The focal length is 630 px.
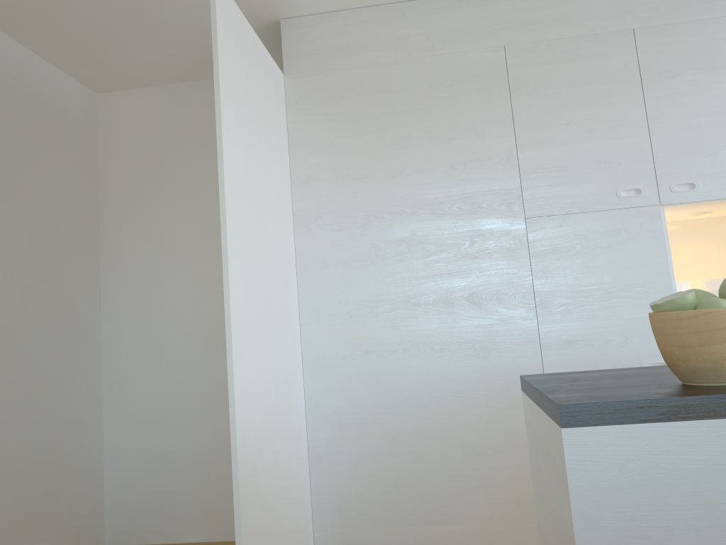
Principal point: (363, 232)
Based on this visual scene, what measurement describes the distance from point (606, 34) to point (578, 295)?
125cm

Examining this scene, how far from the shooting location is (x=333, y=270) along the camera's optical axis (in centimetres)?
300

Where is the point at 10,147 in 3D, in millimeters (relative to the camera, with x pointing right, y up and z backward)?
(-1744, 420, -3109)

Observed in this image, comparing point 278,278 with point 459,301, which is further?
point 459,301

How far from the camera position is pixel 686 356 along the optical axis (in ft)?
3.84

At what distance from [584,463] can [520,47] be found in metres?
2.38

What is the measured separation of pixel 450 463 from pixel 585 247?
1.15 metres

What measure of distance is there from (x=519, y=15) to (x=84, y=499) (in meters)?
3.41

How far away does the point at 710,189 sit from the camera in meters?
2.82

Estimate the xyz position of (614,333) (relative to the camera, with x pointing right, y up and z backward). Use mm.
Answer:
(1119, -446, -2794)

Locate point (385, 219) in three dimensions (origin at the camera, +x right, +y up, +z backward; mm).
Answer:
(107, 63, -3003)

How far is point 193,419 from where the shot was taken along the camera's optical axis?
11.8 ft

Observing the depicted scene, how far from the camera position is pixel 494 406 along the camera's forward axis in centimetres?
282

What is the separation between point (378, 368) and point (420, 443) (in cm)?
38

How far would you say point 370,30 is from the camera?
315cm

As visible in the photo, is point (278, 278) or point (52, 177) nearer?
point (278, 278)

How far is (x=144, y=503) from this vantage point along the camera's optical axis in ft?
11.7

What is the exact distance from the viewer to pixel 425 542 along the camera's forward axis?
9.11 feet

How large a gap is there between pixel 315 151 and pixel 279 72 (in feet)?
1.40

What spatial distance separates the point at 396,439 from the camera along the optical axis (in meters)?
2.86

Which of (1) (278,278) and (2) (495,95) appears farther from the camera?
(2) (495,95)

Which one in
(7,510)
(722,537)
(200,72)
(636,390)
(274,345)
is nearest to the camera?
(722,537)

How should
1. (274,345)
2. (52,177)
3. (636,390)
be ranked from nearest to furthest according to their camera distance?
(636,390) → (274,345) → (52,177)
